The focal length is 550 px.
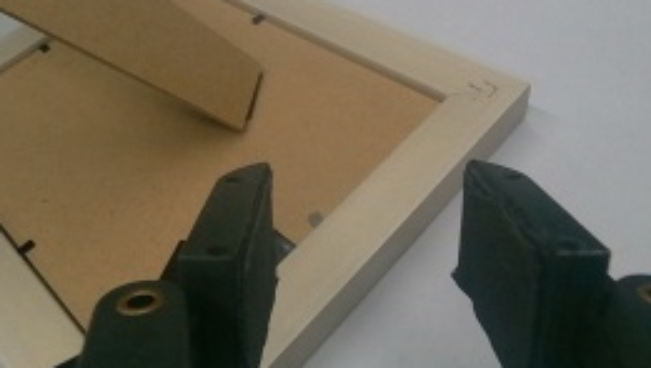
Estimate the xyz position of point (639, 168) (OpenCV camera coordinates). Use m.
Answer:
(0.118, -0.006, 0.204)

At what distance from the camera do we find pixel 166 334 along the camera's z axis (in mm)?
62

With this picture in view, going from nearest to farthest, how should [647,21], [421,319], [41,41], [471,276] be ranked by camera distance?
[471,276] → [421,319] → [647,21] → [41,41]

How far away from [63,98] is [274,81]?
104 millimetres

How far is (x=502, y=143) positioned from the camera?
22.1cm

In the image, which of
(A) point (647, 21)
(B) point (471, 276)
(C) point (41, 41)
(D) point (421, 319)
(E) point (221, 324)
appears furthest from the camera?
(C) point (41, 41)

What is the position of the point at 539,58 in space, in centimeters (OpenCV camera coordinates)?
(9.8, -5.7, 24.7)

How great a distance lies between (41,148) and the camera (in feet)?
0.788

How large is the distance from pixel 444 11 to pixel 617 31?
0.267 feet

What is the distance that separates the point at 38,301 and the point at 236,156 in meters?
0.087

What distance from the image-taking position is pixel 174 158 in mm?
224

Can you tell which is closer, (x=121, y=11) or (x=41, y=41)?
(x=121, y=11)

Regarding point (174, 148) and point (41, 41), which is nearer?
point (174, 148)

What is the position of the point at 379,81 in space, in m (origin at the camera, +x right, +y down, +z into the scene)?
(0.023, -0.044, 0.232)

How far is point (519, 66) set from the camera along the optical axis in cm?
24.6

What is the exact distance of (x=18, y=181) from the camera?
0.230 metres

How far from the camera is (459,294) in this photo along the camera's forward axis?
183mm

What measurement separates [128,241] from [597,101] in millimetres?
196

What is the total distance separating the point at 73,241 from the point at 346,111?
4.63 inches

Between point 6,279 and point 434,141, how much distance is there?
16.4 cm

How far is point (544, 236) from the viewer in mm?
73

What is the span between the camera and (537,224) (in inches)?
2.99
